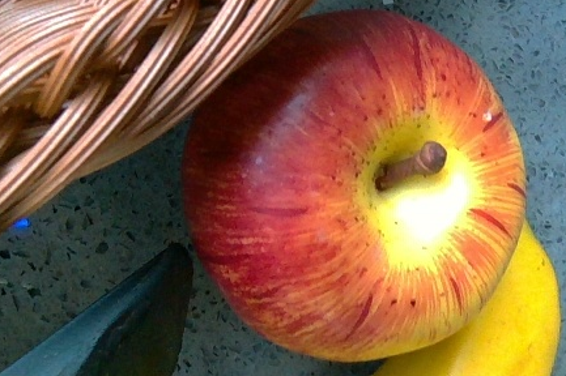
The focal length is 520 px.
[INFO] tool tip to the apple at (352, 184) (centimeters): 2.2
